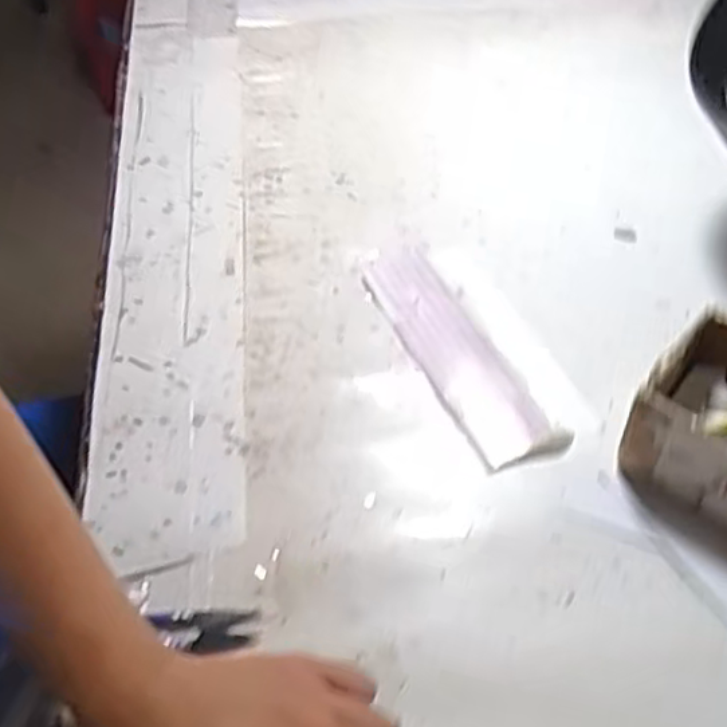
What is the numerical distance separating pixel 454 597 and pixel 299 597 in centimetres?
8.7

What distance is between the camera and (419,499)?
1.802ft

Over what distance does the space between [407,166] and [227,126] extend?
17.9 centimetres

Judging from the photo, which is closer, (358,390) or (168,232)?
(358,390)

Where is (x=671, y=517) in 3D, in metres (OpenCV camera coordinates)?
(0.187, 0.093, 0.531)

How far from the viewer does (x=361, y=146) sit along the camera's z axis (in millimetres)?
826

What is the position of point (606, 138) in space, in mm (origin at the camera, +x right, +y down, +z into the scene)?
(221, -203, 815)

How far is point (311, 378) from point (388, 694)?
236 millimetres

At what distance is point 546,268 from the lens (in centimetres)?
71.4

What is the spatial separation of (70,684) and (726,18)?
0.588 meters

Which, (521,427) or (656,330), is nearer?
(521,427)

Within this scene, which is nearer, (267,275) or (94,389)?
(94,389)

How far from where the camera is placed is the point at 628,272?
2.312ft

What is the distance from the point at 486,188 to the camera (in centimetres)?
76.7

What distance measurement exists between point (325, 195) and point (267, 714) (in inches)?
18.64

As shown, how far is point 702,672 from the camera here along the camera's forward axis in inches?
18.05

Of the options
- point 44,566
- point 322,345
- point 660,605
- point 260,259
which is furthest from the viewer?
point 260,259

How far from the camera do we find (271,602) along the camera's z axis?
50.4 centimetres

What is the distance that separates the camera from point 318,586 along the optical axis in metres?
0.509

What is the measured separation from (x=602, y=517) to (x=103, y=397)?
33.5cm

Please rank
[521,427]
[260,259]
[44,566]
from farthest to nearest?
[260,259], [521,427], [44,566]

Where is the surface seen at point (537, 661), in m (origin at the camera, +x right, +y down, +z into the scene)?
(0.093, 0.161, 0.472)

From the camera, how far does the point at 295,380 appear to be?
0.624 meters
